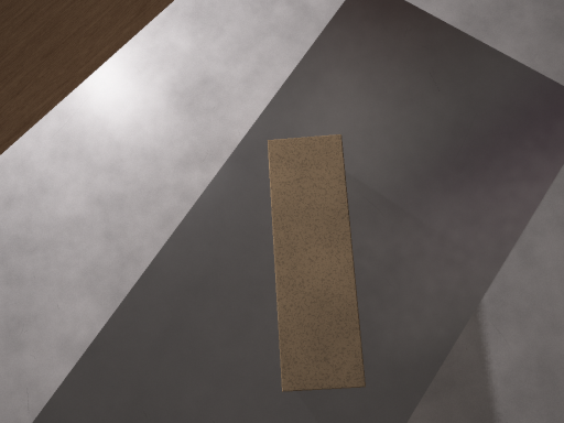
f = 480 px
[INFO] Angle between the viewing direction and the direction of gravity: 13 deg
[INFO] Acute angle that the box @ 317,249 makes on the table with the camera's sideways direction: 86 deg
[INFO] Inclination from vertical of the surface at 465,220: 90 deg
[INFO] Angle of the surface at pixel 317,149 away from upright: 90 deg
